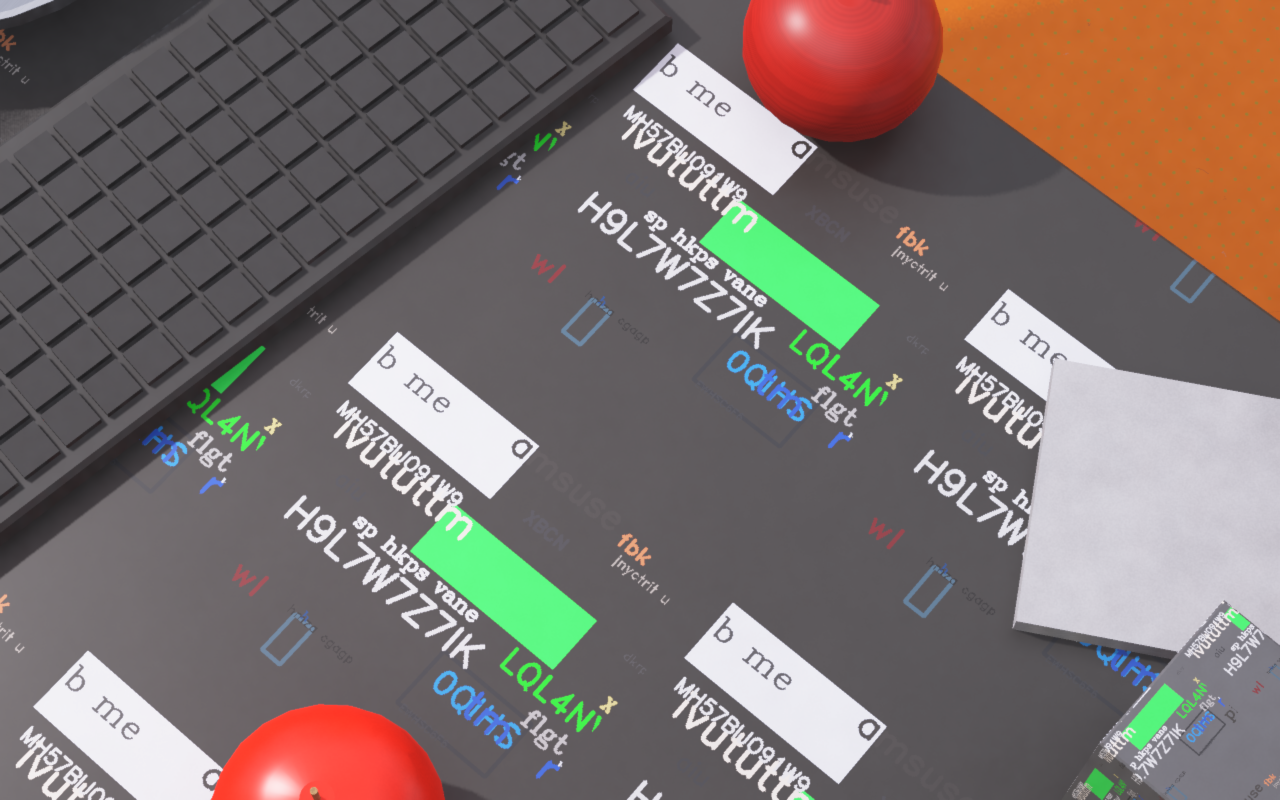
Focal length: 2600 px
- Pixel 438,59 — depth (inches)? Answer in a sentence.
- By my estimate, pixel 438,59 is 40.5 in from the camera.
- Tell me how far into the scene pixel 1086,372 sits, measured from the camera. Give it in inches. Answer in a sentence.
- In this image, the depth of pixel 1086,372 is roughly 38.8 in.
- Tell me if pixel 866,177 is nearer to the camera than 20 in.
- no
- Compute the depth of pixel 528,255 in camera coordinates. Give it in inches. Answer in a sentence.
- In camera coordinates, pixel 528,255 has a depth of 39.8 in.
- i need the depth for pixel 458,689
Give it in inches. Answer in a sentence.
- From the lens, pixel 458,689 is about 37.2 in away.
